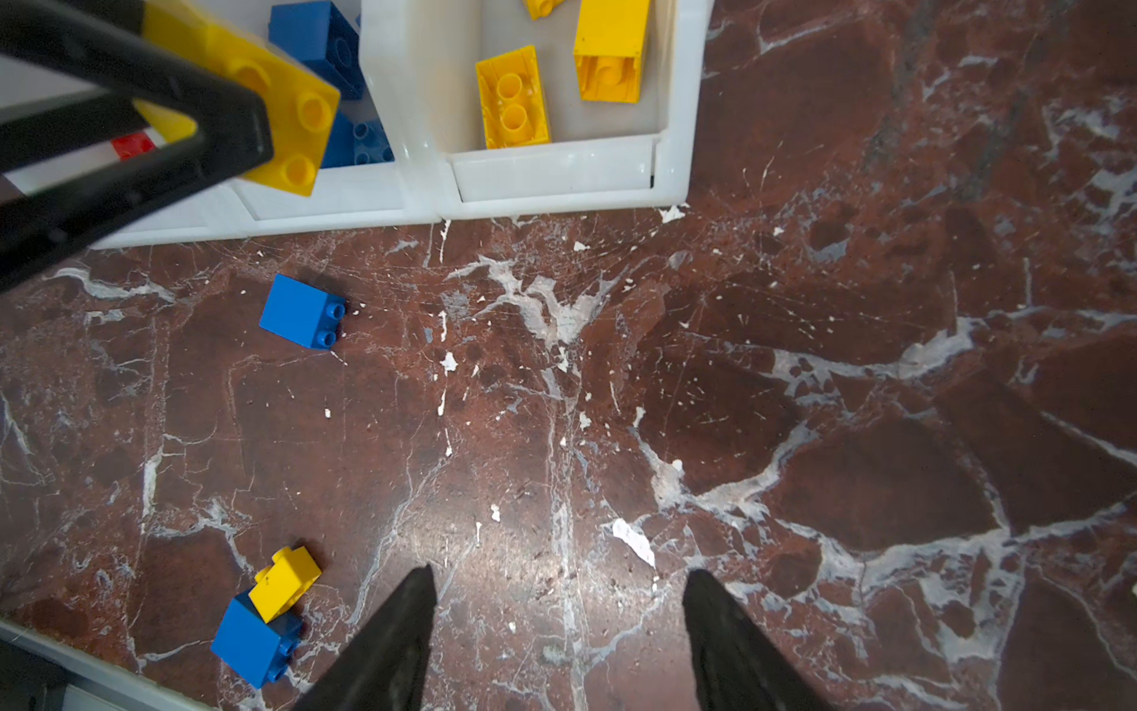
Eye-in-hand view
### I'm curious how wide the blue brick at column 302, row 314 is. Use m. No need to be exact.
0.04

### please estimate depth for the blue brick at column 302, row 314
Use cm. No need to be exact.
23

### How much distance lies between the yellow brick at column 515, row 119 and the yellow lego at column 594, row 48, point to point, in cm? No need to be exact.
5

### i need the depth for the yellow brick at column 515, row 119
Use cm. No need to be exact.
20

